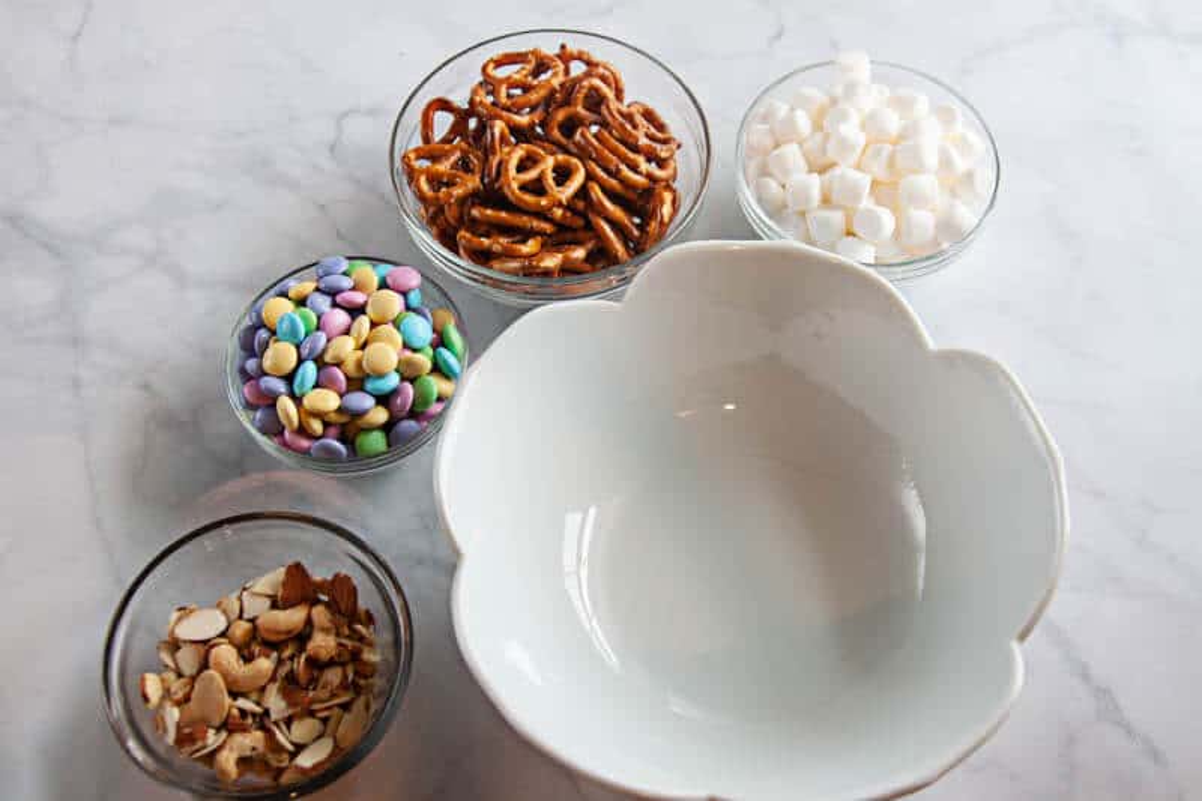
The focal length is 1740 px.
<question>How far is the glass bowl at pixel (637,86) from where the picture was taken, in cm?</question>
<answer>about 72.2 cm</answer>
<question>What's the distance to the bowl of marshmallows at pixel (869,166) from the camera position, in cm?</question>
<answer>about 67.9 cm</answer>
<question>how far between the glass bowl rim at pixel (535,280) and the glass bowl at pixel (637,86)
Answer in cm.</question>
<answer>about 11.9 cm</answer>
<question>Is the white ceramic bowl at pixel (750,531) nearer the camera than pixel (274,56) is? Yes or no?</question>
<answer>yes</answer>
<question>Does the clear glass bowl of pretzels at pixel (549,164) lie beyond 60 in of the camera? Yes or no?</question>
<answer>no</answer>
